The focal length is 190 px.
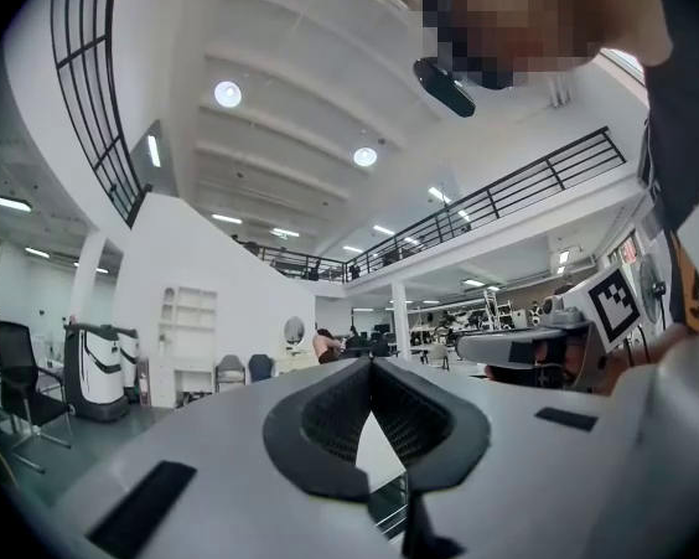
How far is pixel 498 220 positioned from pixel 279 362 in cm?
457.1

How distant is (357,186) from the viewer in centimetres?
499.9

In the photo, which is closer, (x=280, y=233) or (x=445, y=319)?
(x=445, y=319)

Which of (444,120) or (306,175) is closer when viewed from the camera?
(444,120)

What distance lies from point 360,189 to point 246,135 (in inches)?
127.98

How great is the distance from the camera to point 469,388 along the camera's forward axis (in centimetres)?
6.4

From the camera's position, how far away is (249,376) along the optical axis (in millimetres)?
2957

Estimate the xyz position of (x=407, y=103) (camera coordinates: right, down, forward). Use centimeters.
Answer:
(111.0, -363.1, 279.4)

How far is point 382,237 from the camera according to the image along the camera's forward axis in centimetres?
606.7

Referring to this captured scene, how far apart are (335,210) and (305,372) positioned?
618.0 cm

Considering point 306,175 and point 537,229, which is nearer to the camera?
point 537,229

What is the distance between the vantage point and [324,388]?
0.075 meters

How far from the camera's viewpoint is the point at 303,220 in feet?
20.260

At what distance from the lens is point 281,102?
2.814m

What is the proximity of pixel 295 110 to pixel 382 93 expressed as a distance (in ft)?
6.015

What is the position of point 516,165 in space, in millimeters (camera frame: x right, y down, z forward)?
(3092, -2119, 2328)

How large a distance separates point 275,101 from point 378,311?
21.705 feet

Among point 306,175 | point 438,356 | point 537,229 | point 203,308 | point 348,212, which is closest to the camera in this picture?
point 537,229

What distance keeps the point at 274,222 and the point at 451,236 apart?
551.2 centimetres

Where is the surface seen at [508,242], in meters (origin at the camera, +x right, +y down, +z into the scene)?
(2.620, -0.585, 2.416)

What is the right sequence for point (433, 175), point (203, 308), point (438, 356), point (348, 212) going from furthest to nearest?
point (348, 212), point (433, 175), point (438, 356), point (203, 308)

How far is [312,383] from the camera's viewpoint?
0.079m

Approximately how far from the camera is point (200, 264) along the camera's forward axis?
285.6 centimetres
